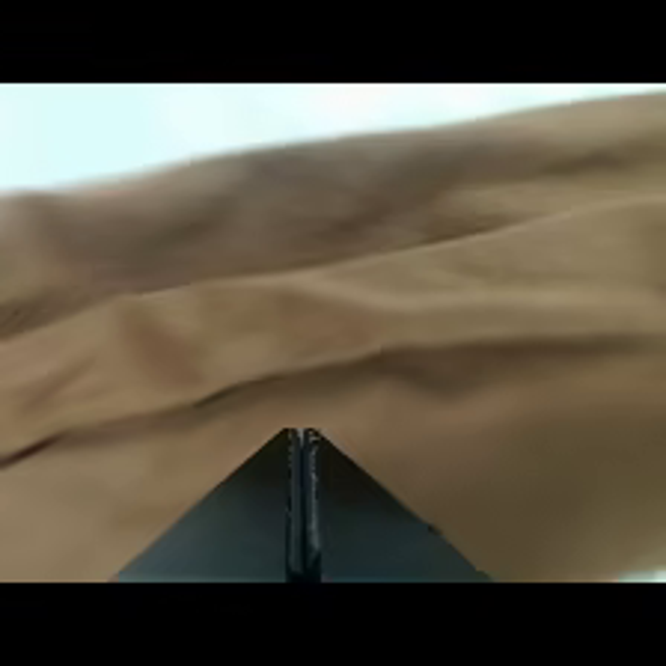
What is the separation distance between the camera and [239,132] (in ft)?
0.878

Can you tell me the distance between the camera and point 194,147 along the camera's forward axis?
25.6 centimetres

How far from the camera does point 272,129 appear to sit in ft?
0.907

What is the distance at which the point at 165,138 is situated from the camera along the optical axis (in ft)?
0.818

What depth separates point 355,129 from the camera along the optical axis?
0.297m

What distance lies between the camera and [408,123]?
0.313 metres

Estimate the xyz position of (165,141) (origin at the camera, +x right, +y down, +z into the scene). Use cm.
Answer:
(-5.1, -7.1, 24.9)

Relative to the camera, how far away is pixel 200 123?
25.9 centimetres

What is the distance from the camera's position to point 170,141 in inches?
9.86

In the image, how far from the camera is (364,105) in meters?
0.304
